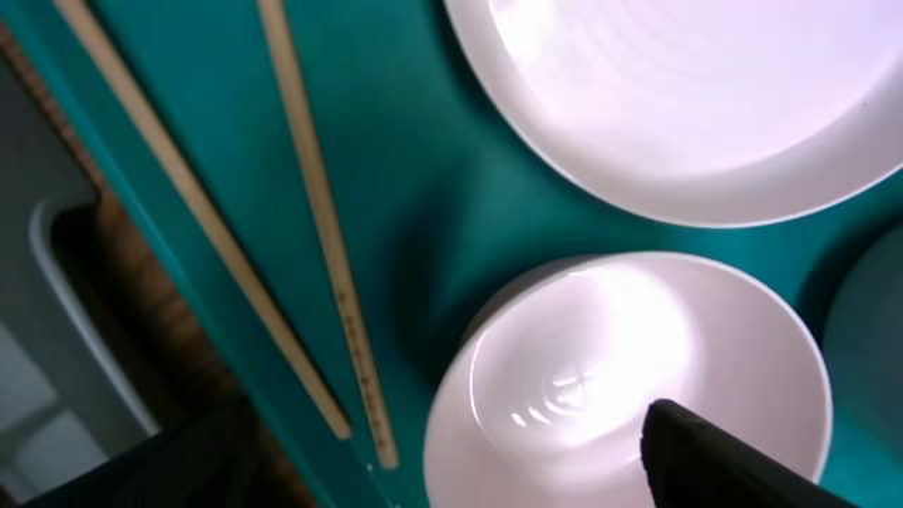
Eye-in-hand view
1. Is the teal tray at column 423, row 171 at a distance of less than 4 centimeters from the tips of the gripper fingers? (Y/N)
N
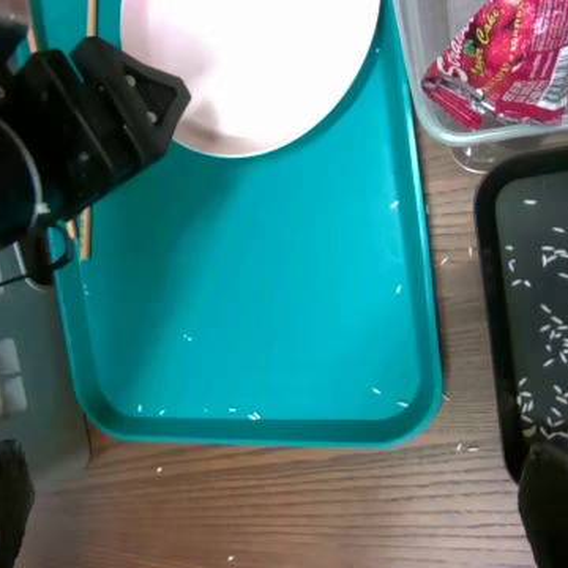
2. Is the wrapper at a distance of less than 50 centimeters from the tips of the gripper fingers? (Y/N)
Y
